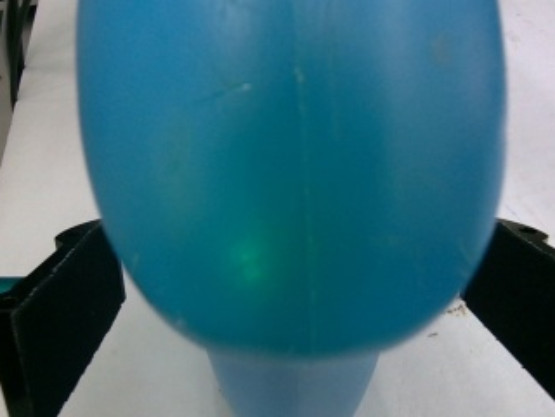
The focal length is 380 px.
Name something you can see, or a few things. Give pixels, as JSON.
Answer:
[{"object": "bottle", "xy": [292, 174]}]

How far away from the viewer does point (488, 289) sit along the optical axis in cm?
9.1

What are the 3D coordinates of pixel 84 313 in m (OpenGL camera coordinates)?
(-0.042, -0.023, -0.079)

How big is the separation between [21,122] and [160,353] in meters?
0.221

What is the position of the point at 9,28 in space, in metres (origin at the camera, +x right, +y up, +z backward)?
(-0.233, 0.156, -0.310)

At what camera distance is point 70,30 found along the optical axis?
0.357 metres

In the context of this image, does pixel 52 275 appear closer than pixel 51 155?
Yes

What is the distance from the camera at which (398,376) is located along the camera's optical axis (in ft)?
0.550

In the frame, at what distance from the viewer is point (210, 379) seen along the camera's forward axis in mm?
166

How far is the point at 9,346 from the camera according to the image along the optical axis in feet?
0.191

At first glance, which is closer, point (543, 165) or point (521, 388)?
point (521, 388)

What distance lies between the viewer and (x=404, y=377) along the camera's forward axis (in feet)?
0.548

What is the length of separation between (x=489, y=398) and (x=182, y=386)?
0.130m

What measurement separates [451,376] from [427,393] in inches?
0.54

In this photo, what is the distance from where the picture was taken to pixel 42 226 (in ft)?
0.715

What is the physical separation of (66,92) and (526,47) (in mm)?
372

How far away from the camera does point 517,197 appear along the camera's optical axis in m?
0.224

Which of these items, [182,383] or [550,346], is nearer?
[550,346]
